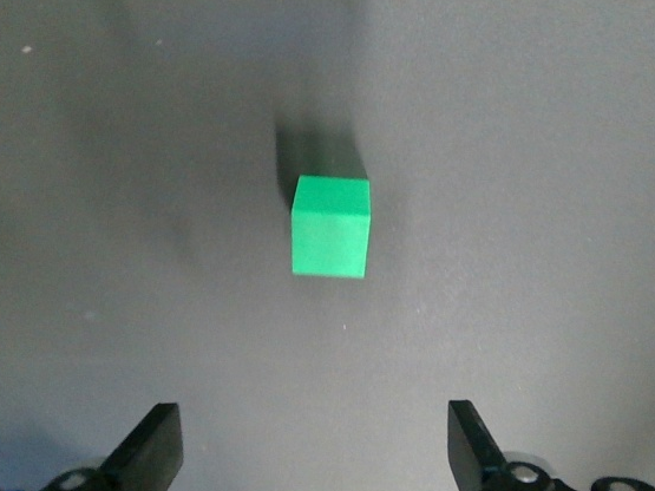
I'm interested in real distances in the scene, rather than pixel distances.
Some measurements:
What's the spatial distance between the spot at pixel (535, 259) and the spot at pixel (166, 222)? 20.0 cm.
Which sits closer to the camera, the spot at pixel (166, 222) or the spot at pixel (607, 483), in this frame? The spot at pixel (607, 483).
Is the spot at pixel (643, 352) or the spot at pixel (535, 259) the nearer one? The spot at pixel (535, 259).
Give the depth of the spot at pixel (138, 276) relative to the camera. 27.0 cm.
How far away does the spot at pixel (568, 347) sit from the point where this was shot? 28.5 cm.
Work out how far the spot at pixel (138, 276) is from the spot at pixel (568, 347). 27.0 cm.
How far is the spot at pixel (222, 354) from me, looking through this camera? 30.6 cm.
